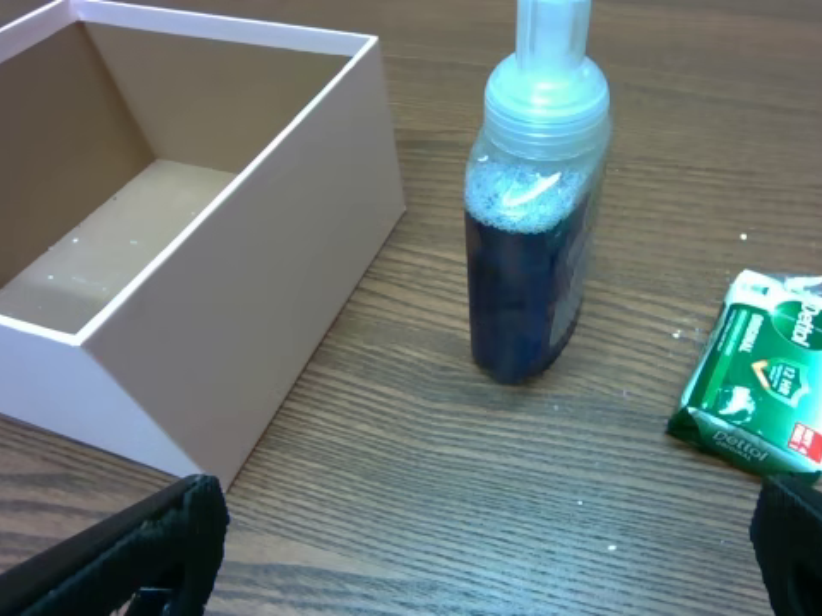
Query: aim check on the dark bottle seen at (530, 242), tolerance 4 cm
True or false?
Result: true
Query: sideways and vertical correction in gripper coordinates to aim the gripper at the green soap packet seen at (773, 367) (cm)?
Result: right: 11.8, then down: 4.5
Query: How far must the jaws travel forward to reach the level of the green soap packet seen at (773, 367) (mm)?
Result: 123
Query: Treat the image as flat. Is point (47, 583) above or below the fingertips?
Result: below
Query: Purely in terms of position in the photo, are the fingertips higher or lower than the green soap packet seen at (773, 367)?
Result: lower
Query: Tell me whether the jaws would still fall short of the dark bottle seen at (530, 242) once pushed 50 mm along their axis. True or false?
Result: true
